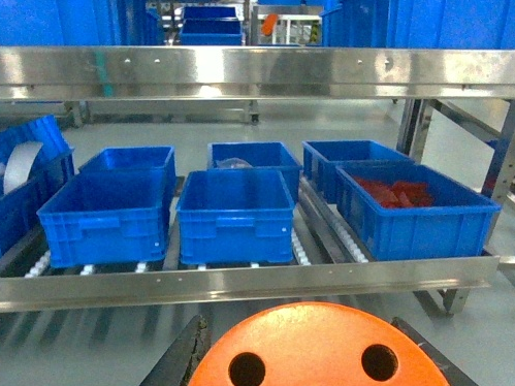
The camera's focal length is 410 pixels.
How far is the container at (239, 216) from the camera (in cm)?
109.6
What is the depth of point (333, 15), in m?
1.372
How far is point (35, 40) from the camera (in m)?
0.797
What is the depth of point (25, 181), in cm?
136.2
